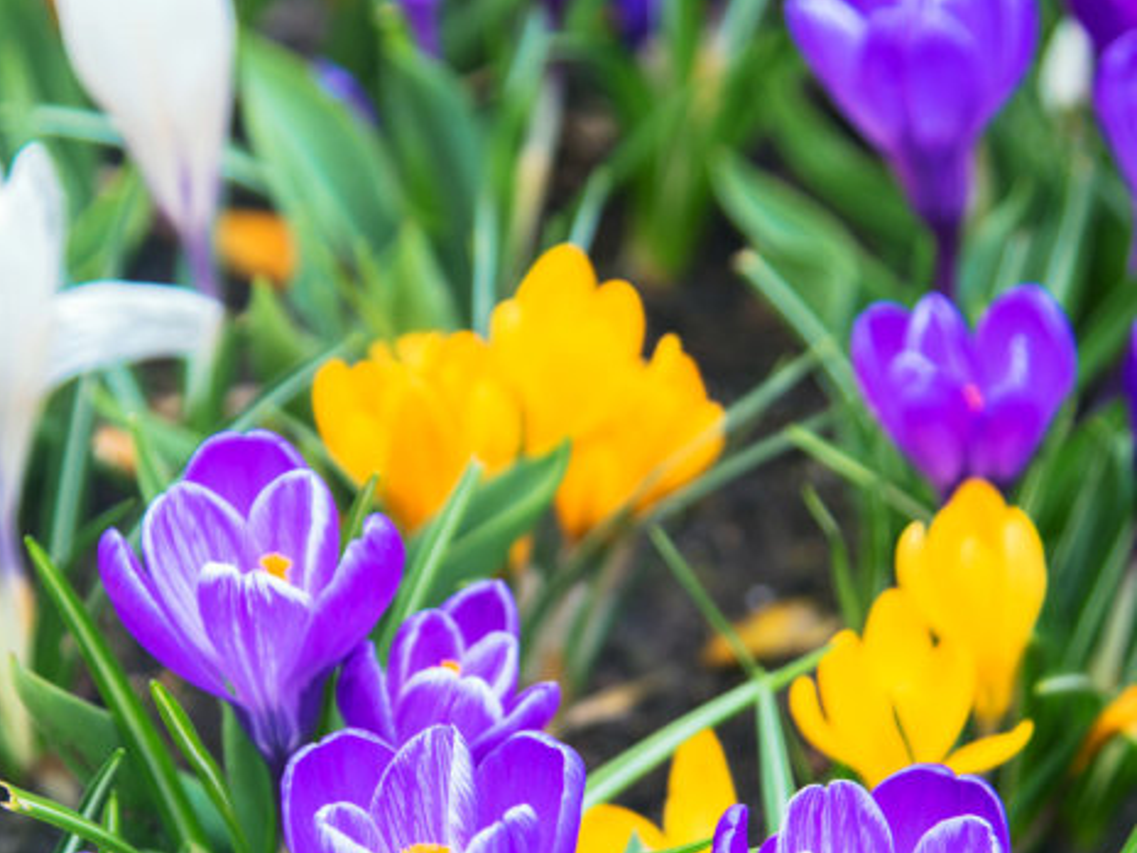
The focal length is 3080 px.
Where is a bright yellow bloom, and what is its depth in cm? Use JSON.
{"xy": [601, 390], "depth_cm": 54.9}
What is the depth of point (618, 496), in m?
0.562
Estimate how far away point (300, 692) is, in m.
0.460
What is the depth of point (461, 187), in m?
0.722
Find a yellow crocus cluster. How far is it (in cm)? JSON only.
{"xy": [525, 400], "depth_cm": 55.2}
